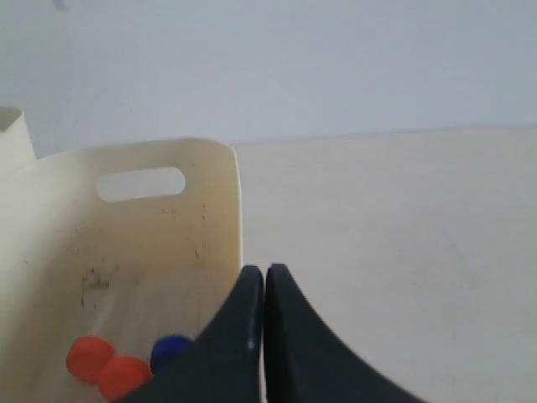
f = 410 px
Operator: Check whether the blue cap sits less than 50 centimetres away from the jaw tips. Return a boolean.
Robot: True
